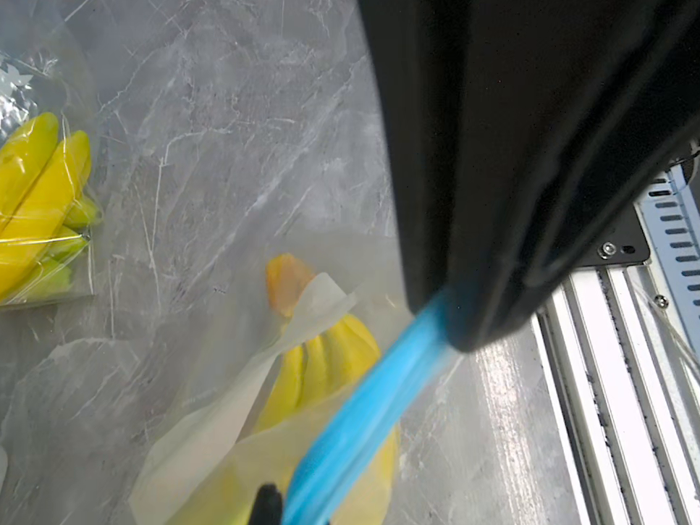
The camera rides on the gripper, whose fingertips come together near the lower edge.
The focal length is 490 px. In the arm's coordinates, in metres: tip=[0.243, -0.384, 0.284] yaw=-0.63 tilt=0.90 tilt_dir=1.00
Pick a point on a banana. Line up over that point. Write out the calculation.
Banana: pixel (13, 170)
Where the gripper would land: (322, 482)
Gap right in the picture ~ -0.213 m
Gap up in the picture ~ 0.192 m
Picture right, in the arm's axes = (cos(yaw), sin(yaw)) = (cos(-0.63), sin(-0.63)) = (0.808, -0.589)
Picture up, in the arm's axes = (-sin(yaw), cos(yaw)) = (0.589, 0.808)
Move = gap right * picture right + gap up * picture up = -0.213 * (0.808, -0.589) + 0.192 * (0.589, 0.808) = (-0.059, 0.281) m
Goal = tip + move = (0.243, -0.384) + (-0.059, 0.281) = (0.184, -0.103) m
Distance to move = sqrt((-0.059)**2 + 0.281**2) = 0.287 m
Lined up before the move (within 0.02 m)? 0.287 >= 0.02, so no
